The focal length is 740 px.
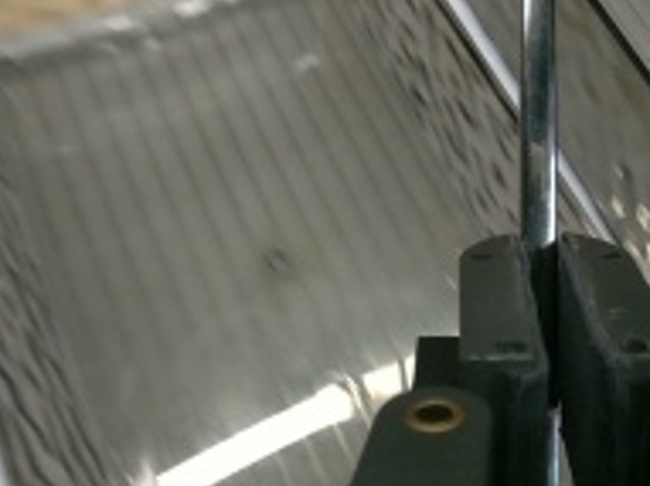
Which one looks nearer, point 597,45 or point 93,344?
point 597,45

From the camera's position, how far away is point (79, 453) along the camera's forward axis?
9.19 inches

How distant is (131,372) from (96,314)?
25 millimetres

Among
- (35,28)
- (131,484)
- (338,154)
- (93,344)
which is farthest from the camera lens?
(35,28)

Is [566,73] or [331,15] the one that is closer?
[566,73]

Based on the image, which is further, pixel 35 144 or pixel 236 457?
pixel 35 144

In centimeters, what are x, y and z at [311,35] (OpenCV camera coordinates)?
(-0.4, -8.8, 32.1)

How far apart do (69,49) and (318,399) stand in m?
0.178

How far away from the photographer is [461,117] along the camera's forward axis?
9.90 inches

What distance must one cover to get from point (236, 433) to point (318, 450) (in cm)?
2.7

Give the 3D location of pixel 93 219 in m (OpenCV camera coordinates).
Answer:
(-0.081, -0.009, 0.289)

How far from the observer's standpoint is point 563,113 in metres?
0.273

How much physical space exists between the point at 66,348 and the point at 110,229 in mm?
45

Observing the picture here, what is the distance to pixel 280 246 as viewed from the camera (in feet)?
0.917

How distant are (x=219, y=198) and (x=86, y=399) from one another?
83 millimetres

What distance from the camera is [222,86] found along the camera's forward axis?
312 millimetres

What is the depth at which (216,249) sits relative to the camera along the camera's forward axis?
11.03 inches

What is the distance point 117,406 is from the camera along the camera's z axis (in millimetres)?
258

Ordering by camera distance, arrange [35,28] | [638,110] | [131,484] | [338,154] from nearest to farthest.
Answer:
[638,110], [131,484], [338,154], [35,28]

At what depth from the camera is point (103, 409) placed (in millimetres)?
258

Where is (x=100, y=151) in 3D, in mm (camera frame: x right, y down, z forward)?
(-82, -35, 301)

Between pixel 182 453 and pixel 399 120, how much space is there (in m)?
0.148

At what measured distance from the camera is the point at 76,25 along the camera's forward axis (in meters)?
0.322
